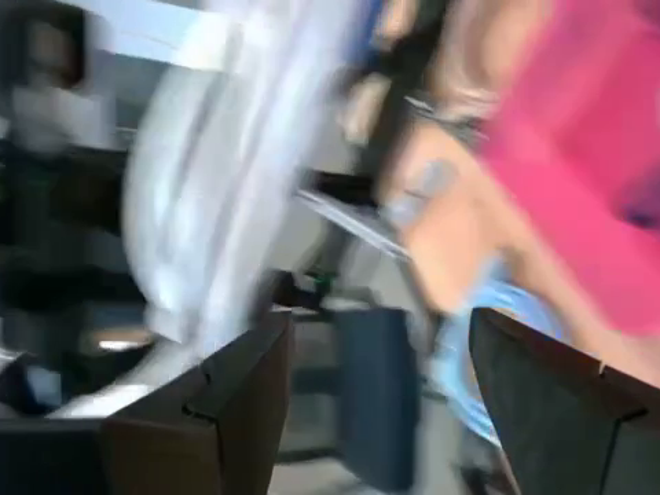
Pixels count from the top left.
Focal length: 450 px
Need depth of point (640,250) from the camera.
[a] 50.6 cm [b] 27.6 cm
b
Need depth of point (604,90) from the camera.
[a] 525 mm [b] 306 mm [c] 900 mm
b
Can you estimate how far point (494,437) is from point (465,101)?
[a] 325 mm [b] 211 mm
a
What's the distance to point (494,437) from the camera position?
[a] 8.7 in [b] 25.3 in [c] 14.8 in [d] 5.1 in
c
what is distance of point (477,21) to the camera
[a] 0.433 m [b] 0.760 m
a
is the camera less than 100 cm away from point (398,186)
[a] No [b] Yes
b
